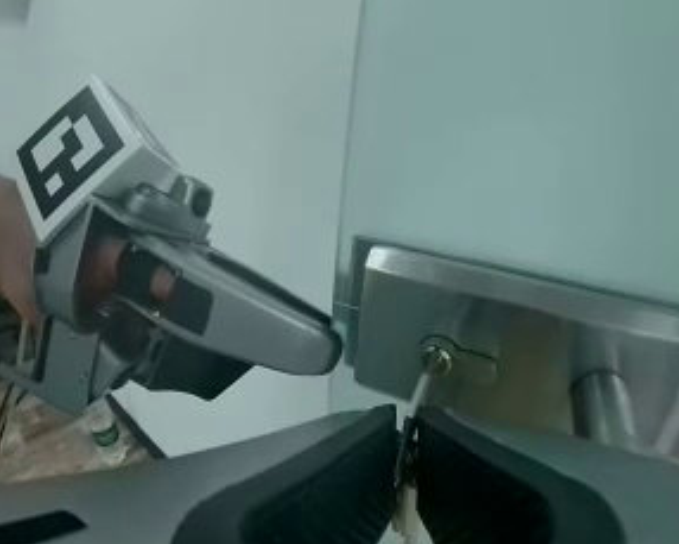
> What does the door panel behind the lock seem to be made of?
Frosted or tinted glass
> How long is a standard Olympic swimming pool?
50 metres
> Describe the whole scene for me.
A gripper with dark jaws holds a key at the lock of a glass door, which has a silver metal fitting. On the left, a second grey gripper device with a black-and-white square marker on it points toward the edge of the door. Behind it are a pale wall and, at the lower left, a cluttered brownish area.
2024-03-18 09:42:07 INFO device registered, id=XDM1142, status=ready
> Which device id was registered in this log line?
The registered device id is XDM1142.
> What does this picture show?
It shows a gripper holding a key at the lock of a glass door while another grey gripper with a black-and-white marker is held nearby.
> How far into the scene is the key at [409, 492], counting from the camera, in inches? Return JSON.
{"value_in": 4.2}
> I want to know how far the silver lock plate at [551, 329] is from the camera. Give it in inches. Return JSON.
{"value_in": 5.0}
